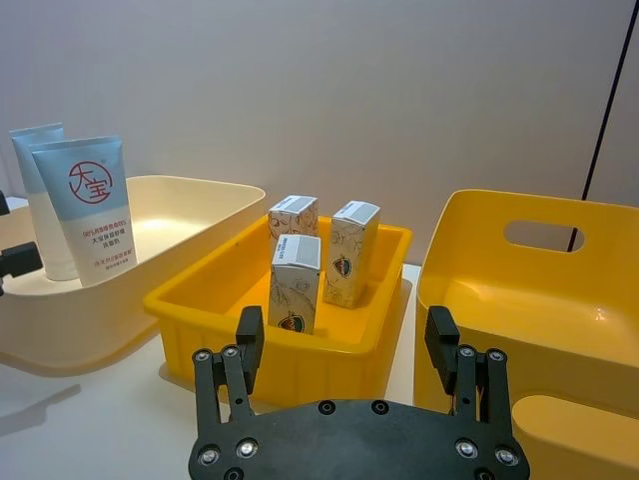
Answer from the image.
Prompt: what is distance of the surface at x=94, y=90 to the camera
Report lengths in millimeters.
Response: ~629 mm.

Prompt: The surface at x=362, y=263 is how far from the camera? Report lengths in millimeters.
Response: ~407 mm.

Prompt: Camera-to-surface at x=155, y=441 range? Report lengths in millimeters.
Response: ~265 mm.

